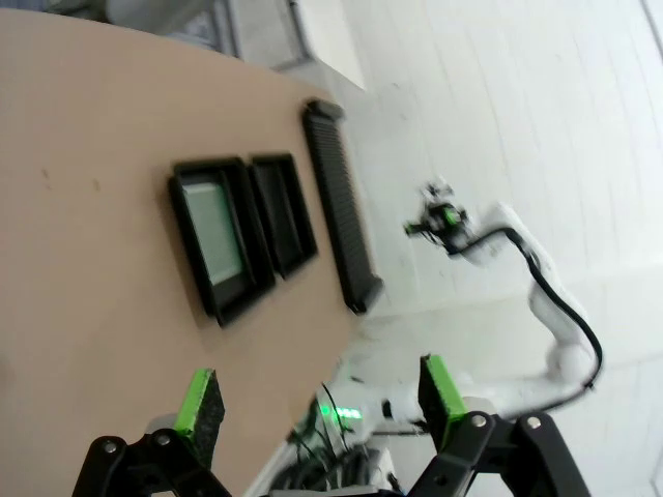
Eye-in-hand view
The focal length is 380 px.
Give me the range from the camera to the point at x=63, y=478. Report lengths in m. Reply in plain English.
The point at x=63, y=478 sits about 0.207 m away.

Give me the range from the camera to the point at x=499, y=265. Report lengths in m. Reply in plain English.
The point at x=499, y=265 sits about 1.858 m away.

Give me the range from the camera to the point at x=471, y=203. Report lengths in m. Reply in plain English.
The point at x=471, y=203 sits about 1.834 m away.

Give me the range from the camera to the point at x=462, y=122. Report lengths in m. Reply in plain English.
The point at x=462, y=122 sits about 1.745 m away.

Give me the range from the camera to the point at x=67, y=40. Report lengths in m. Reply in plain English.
The point at x=67, y=40 sits about 0.258 m away.

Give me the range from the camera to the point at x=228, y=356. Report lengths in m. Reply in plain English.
The point at x=228, y=356 sits about 0.445 m away.

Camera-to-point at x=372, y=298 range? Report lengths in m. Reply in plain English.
0.877 m, roughly.

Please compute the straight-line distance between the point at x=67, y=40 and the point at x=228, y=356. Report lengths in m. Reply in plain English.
Roughly 0.408 m in a straight line.

